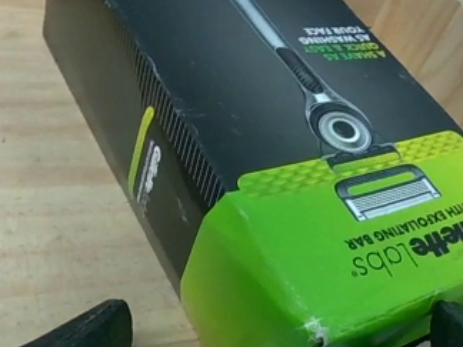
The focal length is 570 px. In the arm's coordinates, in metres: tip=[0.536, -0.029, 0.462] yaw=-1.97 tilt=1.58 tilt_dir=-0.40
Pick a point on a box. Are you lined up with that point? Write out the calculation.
Box: at (313, 203)
Where the gripper would land if lowered straight down: (268, 301)
Offset right in the image ≈ 0.004 m
Offset up in the image ≈ 0.016 m
Image right, in the arm's axes = (cos(yaw), sin(yaw)) = (cos(-1.97), sin(-1.97)) = (-0.389, -0.921)
Image up, in the arm's axes = (-sin(yaw), cos(yaw)) = (0.921, -0.389)
Move = offset right · image right + offset up · image up = 0.004 · (-0.389, -0.921) + 0.016 · (0.921, -0.389) = (0.013, -0.010) m
Goal = tip + move = (0.536, -0.029) + (0.013, -0.010) = (0.549, -0.039) m
Distance to move = √(0.013² + (-0.010)²) = 0.016 m
Lined up (within 0.02 m)? 0.016 < 0.02, so yes
